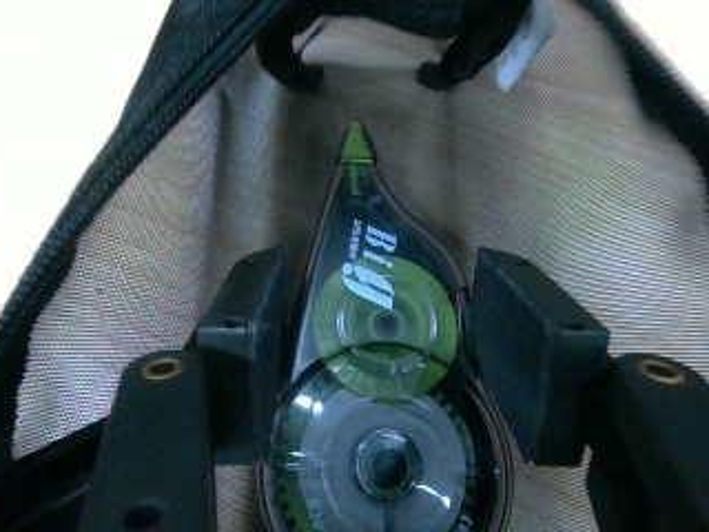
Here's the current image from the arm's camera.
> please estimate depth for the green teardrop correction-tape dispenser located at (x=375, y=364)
About 0.09 m
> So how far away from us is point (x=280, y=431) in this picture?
About 0.08 m
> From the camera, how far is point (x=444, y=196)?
About 0.14 m
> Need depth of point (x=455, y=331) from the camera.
About 0.09 m
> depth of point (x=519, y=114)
About 0.15 m
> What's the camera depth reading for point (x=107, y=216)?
About 0.14 m
